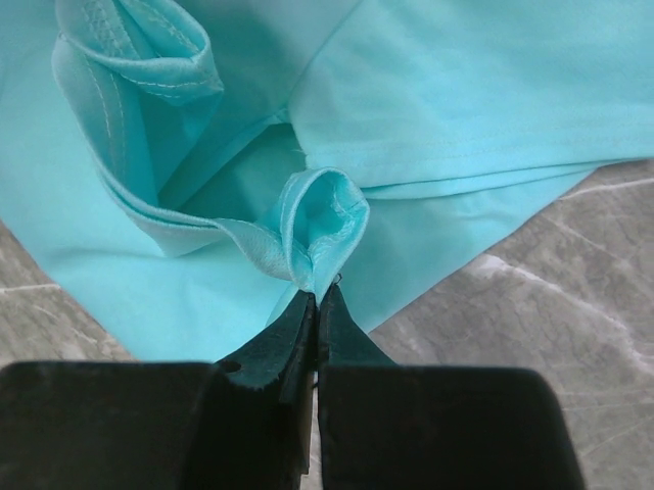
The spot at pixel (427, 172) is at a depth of 19cm.
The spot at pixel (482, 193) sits 19cm from the camera.
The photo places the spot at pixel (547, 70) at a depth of 18cm.
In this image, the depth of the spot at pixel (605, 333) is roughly 21cm.
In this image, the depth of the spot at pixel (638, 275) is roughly 20cm.
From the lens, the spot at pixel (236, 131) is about 19cm away.
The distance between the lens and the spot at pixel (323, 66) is 18cm.
